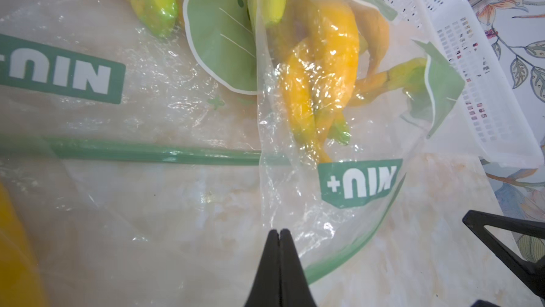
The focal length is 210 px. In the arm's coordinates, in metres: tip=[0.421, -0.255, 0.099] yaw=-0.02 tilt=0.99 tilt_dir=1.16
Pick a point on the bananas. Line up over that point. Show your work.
Bananas: pixel (319, 75)
Where the gripper would land: (225, 233)
Offset right in the image ≈ 0.035 m
Offset up in the image ≈ 0.103 m
Image right, in the arm's axes = (cos(yaw), sin(yaw)) = (cos(-0.02), sin(-0.02)) = (1.000, -0.020)
Image up, in the arm's axes = (-sin(yaw), cos(yaw)) = (0.020, 1.000)
Move = offset right × image right + offset up × image up = 0.035 × (1.000, -0.020) + 0.103 × (0.020, 1.000) = (0.037, 0.102) m
Target = tip + move = (0.421, -0.255) + (0.037, 0.102) = (0.458, -0.153) m
Distance to move = √(0.037² + 0.102²) = 0.109 m
Lined up before moving (within 0.02 m)? 0.109 ≥ 0.02, so no
